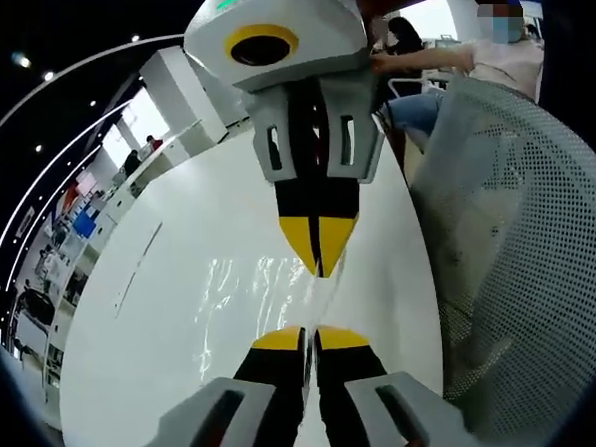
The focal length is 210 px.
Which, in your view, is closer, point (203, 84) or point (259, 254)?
point (259, 254)

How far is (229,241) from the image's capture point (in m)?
0.33

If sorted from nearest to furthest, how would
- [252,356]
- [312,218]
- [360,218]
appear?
[252,356]
[312,218]
[360,218]

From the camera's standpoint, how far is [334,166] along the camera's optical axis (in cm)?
11.8

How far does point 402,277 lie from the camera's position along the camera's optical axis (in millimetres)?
185

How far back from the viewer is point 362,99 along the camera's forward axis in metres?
0.10

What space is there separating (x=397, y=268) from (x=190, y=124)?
463.7cm

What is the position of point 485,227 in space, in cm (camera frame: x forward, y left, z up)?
(12.7, -16.1, -0.3)

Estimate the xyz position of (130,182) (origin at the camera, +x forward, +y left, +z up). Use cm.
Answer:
(226.6, 240.6, 59.5)

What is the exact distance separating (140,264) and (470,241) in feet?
2.03

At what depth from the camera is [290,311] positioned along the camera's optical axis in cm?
20.7

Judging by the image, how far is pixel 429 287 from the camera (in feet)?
0.54

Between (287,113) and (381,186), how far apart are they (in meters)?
0.21

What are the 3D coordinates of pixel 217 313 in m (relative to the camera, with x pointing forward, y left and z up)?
(0.238, 0.104, -0.114)

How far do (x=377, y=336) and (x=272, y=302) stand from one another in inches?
4.70

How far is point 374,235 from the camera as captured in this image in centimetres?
23.3

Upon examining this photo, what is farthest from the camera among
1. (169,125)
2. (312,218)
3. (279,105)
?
(169,125)

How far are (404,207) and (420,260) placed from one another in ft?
0.26

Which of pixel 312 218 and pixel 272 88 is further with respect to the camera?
pixel 312 218

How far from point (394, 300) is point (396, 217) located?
0.11m

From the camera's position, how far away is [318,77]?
3.90 inches

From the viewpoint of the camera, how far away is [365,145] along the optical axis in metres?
0.11
